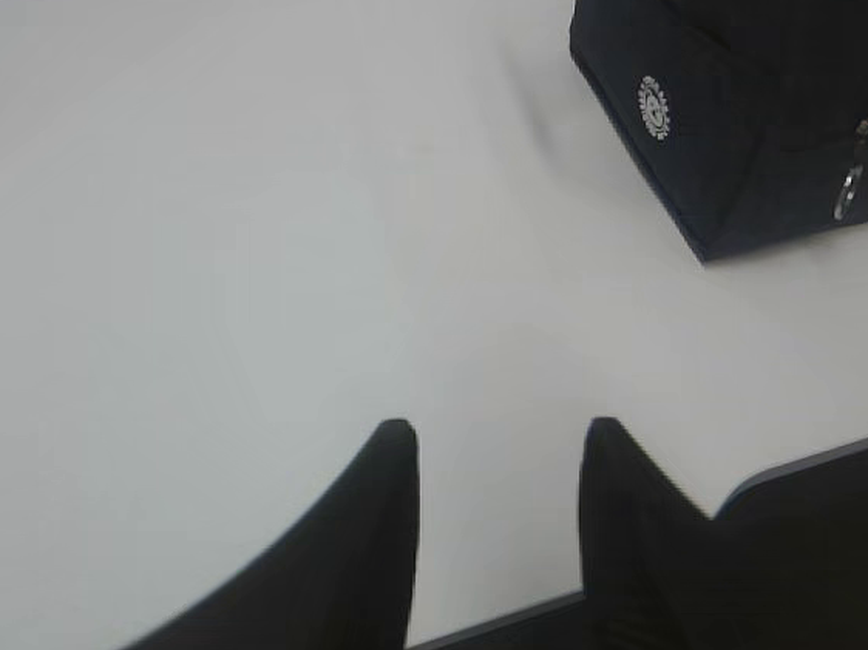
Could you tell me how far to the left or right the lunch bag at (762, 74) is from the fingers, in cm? Right by 11.8 cm.
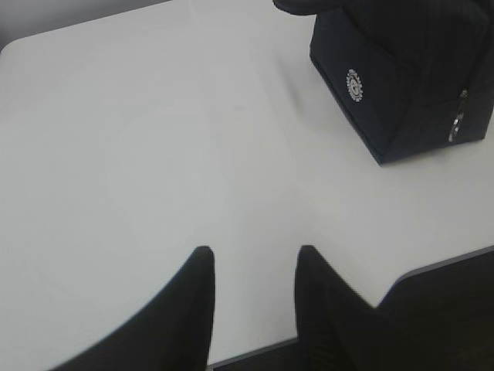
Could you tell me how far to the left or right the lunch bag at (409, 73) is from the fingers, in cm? Right by 13.7 cm.
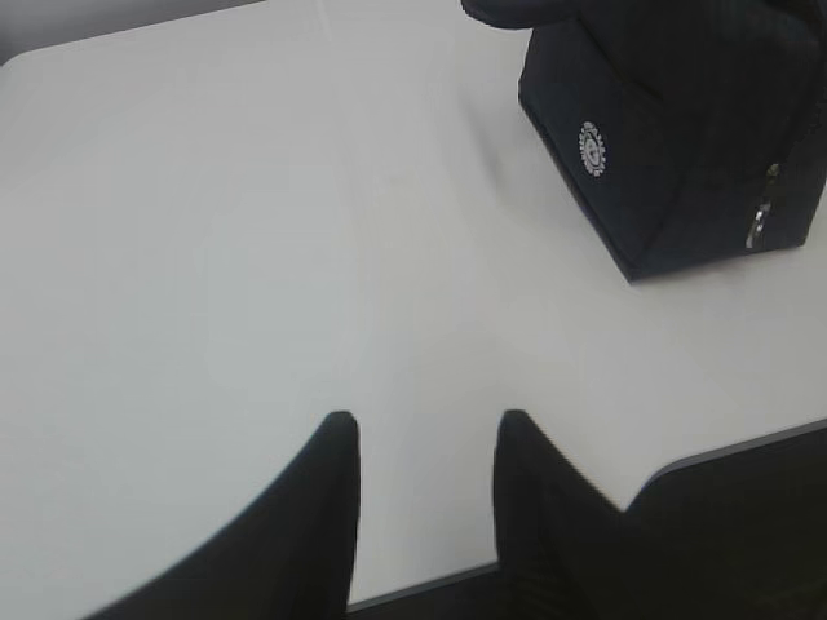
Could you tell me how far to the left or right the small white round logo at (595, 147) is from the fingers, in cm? Right by 11.4 cm.
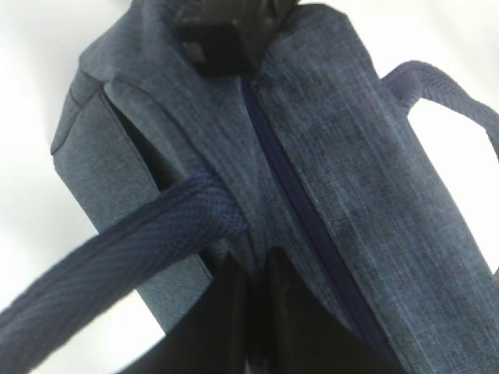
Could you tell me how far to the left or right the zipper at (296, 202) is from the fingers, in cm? Right by 1.2 cm.
